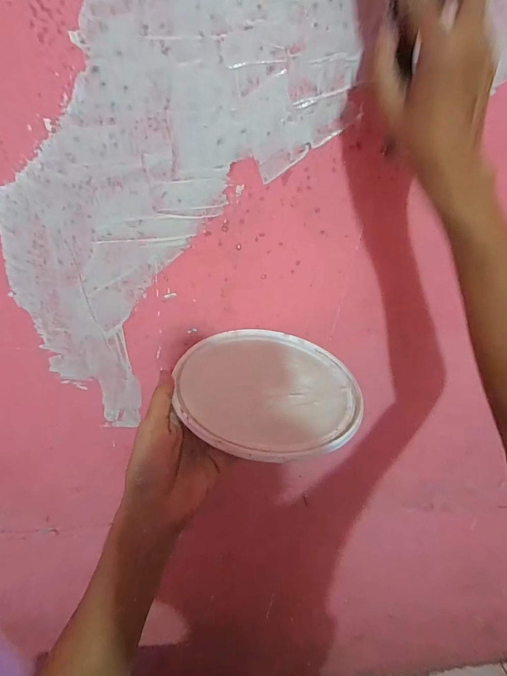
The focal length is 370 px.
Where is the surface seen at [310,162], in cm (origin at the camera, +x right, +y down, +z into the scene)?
(5.7, -17.3, 36.2)

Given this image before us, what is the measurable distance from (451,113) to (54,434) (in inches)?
21.69

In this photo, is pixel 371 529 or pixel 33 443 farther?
pixel 371 529

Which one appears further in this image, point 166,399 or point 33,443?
point 33,443

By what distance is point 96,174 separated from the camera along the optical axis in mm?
343

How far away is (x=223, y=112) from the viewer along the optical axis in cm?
33.0

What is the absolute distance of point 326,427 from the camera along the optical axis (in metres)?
0.316

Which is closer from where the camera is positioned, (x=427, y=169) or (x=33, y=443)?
(x=427, y=169)

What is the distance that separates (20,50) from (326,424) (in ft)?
1.287

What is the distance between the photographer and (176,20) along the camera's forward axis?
29.3 cm

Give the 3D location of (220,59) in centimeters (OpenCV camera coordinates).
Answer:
(-2.8, -23.5, 31.0)

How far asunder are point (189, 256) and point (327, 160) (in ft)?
0.558

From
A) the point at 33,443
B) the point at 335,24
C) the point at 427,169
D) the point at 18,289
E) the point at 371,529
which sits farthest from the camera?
the point at 371,529

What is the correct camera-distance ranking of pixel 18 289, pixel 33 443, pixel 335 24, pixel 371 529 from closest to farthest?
pixel 335 24 → pixel 18 289 → pixel 33 443 → pixel 371 529

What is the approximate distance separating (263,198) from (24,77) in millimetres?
222

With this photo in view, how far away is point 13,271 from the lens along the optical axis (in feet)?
1.246

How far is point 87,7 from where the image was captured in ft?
0.925

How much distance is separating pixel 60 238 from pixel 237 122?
0.679ft

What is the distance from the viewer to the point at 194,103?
32.3cm

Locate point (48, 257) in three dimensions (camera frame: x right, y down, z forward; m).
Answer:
(-0.212, -0.083, 0.378)

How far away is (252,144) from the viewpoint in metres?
0.347

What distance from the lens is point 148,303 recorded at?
1.366 feet

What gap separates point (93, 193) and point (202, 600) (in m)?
0.528
